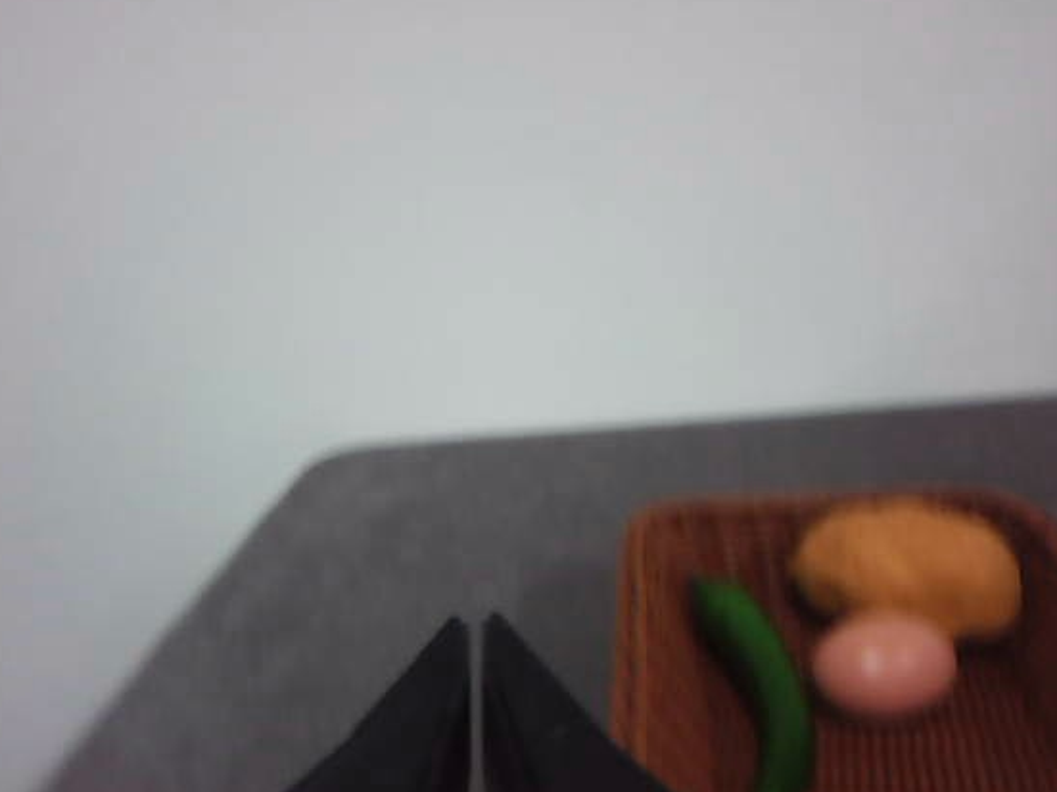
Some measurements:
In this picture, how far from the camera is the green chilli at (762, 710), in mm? Approx. 355 millimetres.
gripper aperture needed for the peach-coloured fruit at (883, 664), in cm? Approx. 3.9 centimetres.
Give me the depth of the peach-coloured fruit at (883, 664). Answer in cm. Approx. 35.4 centimetres.
